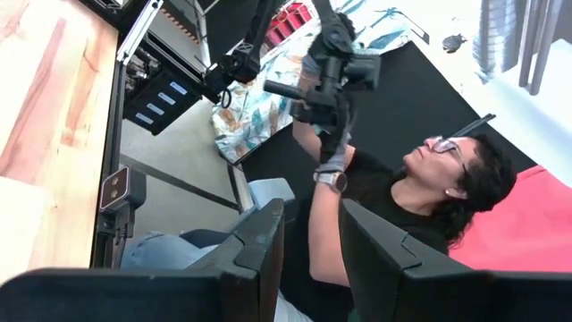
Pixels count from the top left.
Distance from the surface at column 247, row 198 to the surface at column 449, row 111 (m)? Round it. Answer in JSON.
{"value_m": 1.6}

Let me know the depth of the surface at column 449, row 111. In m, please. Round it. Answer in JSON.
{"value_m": 1.7}

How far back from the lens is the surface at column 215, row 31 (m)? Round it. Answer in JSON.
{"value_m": 3.7}

